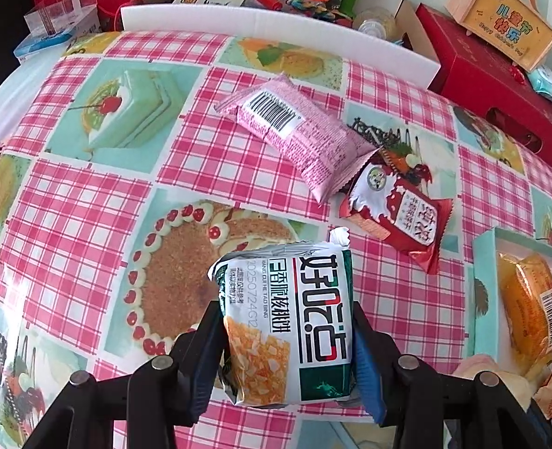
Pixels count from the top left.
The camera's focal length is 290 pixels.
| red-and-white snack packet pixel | 400,208 |
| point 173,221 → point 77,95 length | 17 centimetres |
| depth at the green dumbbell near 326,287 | not in the image |
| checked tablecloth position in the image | 96,204 |
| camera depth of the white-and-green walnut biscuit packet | 9 centimetres |
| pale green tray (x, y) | 485,288 |
